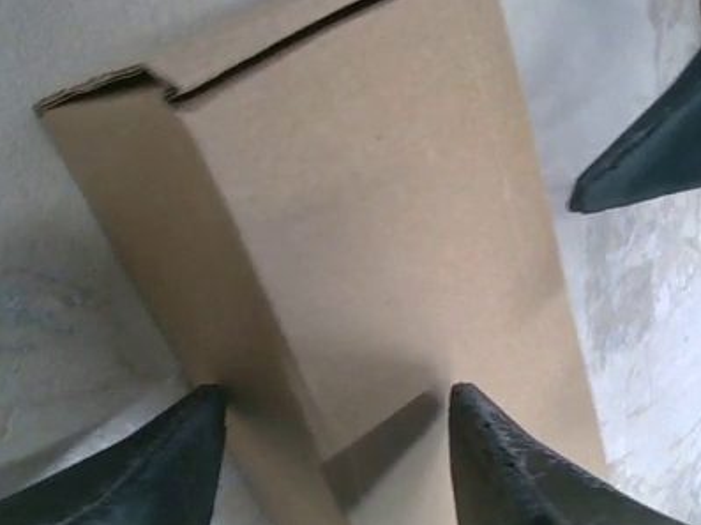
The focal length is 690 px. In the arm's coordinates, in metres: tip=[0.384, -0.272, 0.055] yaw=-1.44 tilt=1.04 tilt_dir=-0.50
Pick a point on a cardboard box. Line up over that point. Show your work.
Cardboard box: at (313, 182)
Spot straight below the gripper: (336, 400)
Gap right in the image ≈ -0.021 m
Gap up in the image ≈ 0.044 m
Image right, in the arm's axes = (cos(yaw), sin(yaw)) = (cos(-1.44), sin(-1.44)) = (0.130, -0.991)
Image up, in the arm's axes = (-sin(yaw), cos(yaw)) = (0.991, 0.130)
Move = gap right · image right + gap up · image up = -0.021 · (0.130, -0.991) + 0.044 · (0.991, 0.130) = (0.041, 0.027) m
Goal = tip + move = (0.384, -0.272) + (0.041, 0.027) = (0.425, -0.245) m
Distance to move = √(0.041² + 0.027²) = 0.049 m
Lined up before the move (within 0.02 m)? 0.049 ≥ 0.02, so no
